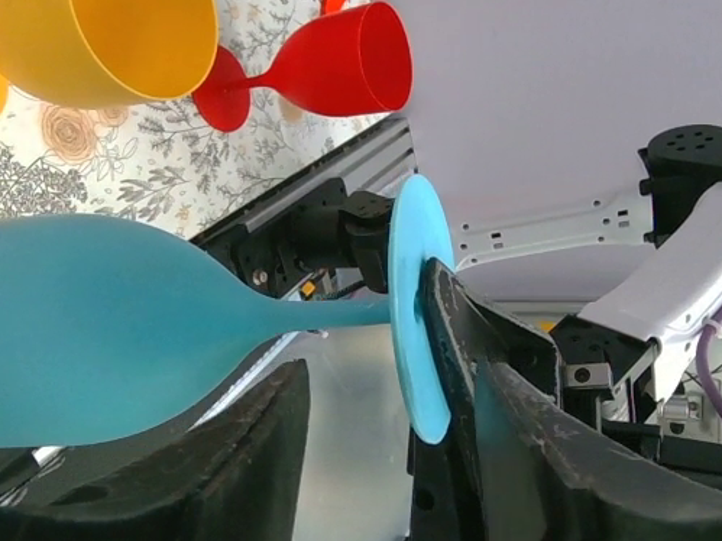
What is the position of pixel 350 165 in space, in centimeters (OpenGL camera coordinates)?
(-1.1, 12.4, -74.6)

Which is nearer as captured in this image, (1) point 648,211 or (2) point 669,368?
(2) point 669,368

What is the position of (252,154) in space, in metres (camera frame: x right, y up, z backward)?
(-0.100, 0.108, -0.594)

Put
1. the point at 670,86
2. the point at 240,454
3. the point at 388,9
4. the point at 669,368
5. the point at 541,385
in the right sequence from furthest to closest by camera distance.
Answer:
the point at 670,86
the point at 388,9
the point at 669,368
the point at 541,385
the point at 240,454

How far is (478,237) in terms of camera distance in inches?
21.99

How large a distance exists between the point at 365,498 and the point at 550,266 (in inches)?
16.19

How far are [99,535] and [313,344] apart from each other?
2.036ft

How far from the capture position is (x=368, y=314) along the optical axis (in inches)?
7.03

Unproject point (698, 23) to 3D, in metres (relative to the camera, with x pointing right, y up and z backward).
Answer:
(0.374, 0.274, -0.670)

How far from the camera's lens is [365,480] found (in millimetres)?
756

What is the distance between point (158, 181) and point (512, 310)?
1.918 feet

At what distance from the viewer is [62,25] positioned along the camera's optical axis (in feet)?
0.829

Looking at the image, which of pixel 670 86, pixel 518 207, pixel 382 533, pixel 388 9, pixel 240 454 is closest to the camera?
pixel 240 454

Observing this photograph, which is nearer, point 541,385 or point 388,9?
point 541,385

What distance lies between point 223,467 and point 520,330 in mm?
159

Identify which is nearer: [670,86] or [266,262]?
[266,262]

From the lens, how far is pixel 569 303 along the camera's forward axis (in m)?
0.885

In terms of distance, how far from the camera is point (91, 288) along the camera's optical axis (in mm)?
174

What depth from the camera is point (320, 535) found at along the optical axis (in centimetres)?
66.7

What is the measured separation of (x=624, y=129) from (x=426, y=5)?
29.5cm

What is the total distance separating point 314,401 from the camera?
0.665 metres

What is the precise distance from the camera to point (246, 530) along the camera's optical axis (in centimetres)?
8.8

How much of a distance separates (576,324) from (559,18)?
20.20 inches
